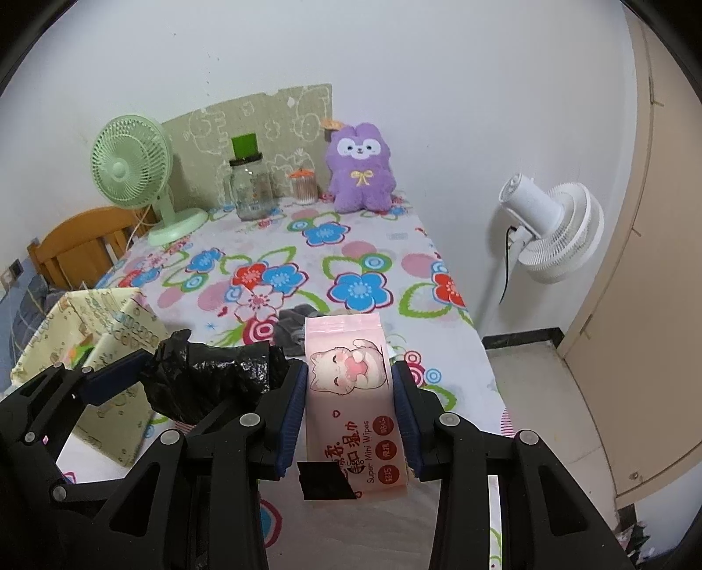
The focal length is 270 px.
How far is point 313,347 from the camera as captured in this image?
12.6 cm

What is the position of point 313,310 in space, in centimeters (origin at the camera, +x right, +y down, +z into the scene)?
(-3.4, 1.0, 26.0)

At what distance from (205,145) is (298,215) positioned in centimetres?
34.0

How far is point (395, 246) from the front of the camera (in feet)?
1.363

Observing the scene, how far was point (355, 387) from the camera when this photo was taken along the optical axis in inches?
4.40

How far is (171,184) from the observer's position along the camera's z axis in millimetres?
584

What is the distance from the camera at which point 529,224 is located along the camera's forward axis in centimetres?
51.8

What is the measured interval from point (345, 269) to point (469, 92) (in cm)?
55.9

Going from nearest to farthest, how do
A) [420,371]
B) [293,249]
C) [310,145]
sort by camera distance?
[420,371] → [293,249] → [310,145]

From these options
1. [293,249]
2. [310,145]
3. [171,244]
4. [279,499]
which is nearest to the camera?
[279,499]

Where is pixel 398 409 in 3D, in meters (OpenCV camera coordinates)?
(0.019, 0.042, 0.098)

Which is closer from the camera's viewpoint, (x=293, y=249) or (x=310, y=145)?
(x=293, y=249)

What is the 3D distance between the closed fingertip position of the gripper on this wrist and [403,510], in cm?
11.9

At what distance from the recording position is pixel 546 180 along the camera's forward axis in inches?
23.36

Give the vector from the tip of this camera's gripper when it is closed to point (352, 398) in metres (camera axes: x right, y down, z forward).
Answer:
(0.001, 0.005, -0.020)

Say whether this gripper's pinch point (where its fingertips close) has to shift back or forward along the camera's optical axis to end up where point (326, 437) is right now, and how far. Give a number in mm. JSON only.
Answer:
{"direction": "back", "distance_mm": 29}

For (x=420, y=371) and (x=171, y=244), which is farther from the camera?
(x=171, y=244)

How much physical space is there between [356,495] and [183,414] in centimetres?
9.8

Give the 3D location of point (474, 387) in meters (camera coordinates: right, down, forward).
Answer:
(0.116, 0.080, 0.220)

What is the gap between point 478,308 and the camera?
2.988 feet

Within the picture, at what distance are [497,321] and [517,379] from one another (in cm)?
28.1

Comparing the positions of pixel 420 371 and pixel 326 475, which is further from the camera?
pixel 420 371

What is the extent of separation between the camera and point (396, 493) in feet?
0.294

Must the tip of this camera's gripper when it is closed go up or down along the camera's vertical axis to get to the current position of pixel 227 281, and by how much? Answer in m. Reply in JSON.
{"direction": "up", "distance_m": 0.065}

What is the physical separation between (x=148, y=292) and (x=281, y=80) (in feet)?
1.731

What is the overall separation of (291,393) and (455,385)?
0.183 metres

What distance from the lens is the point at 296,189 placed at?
1.839 ft
